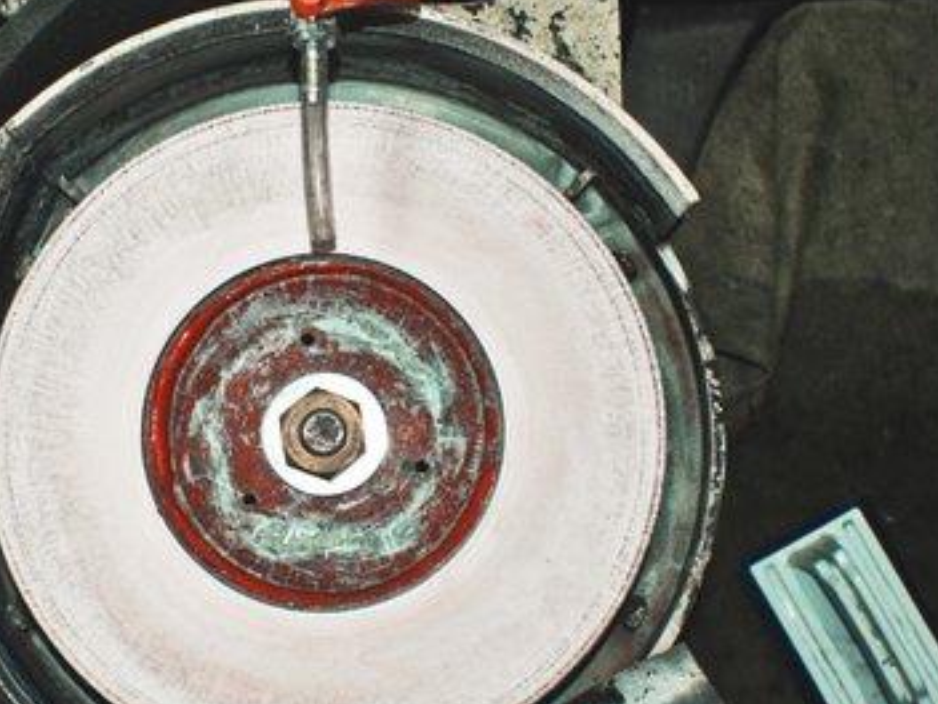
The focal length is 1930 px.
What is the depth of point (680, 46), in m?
1.375
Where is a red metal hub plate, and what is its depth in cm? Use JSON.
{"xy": [281, 356], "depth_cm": 92.2}
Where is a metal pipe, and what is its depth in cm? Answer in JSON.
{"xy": [315, 132], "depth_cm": 88.7}
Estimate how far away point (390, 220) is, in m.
0.919
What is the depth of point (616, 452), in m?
0.892
